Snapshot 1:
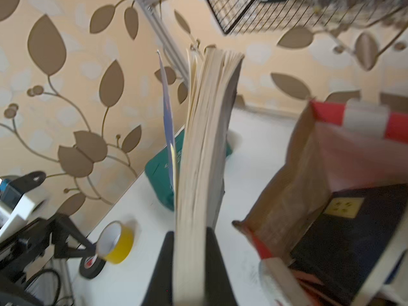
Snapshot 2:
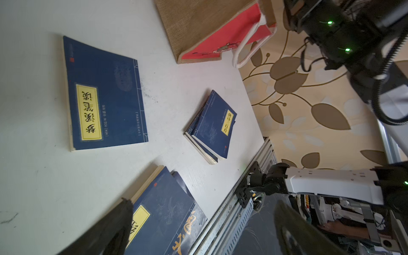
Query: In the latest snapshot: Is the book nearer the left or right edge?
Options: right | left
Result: left
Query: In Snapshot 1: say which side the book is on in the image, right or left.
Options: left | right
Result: right
